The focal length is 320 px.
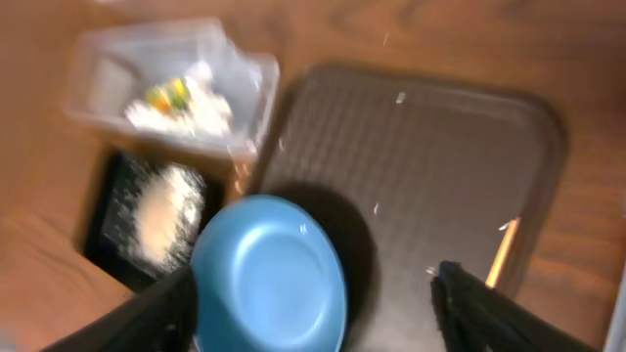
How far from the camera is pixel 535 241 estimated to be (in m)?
0.266

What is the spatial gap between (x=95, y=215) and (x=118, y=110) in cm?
18.7

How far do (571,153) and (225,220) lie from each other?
347 mm

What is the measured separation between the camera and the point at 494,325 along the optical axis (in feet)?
0.213

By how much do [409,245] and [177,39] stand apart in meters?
0.382

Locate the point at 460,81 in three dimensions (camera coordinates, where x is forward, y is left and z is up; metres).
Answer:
(0.319, -0.152, 0.094)

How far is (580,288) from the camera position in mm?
247

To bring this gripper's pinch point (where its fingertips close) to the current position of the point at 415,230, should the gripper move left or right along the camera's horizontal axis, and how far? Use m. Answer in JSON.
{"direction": "right", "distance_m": 0.104}

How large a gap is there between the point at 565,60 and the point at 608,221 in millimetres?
142

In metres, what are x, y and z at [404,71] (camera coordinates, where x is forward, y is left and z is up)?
(0.349, -0.104, 0.113)

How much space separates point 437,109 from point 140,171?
478mm

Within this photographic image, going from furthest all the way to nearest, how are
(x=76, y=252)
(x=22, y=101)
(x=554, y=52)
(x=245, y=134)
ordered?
(x=22, y=101) > (x=76, y=252) > (x=245, y=134) > (x=554, y=52)

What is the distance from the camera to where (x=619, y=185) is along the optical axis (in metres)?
0.247

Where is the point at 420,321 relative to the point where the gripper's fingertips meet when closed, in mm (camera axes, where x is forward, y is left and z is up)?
(201, -103, -102)

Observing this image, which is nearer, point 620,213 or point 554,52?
point 620,213

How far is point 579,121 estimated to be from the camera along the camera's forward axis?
26.6 cm

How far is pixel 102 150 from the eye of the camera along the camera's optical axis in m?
0.621

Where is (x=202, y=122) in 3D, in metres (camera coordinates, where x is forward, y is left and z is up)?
(0.453, 0.153, 0.074)

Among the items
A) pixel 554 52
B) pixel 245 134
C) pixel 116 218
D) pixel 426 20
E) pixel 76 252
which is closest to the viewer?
pixel 554 52

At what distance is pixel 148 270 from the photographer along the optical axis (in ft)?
1.605

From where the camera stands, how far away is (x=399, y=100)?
34.4 centimetres

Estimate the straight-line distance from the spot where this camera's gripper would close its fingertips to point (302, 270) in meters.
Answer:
0.277

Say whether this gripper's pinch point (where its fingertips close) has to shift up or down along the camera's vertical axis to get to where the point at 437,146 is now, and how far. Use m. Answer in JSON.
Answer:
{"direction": "up", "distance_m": 0.063}

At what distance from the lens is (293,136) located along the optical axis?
403mm

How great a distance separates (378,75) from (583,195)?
0.222 meters

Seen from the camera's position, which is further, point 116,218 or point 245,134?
point 116,218

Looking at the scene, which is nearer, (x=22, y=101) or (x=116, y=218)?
(x=116, y=218)
